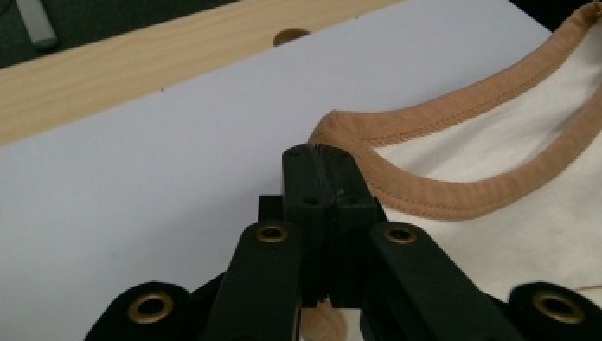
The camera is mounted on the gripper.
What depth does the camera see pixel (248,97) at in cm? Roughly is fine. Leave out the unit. 30
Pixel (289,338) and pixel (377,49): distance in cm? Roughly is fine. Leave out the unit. 34
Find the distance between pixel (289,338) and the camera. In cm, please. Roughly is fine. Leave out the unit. 5
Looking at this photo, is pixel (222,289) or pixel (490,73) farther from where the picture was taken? pixel (490,73)
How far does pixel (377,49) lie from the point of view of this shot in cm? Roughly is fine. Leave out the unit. 35
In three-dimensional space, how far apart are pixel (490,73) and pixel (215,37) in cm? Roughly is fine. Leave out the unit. 27
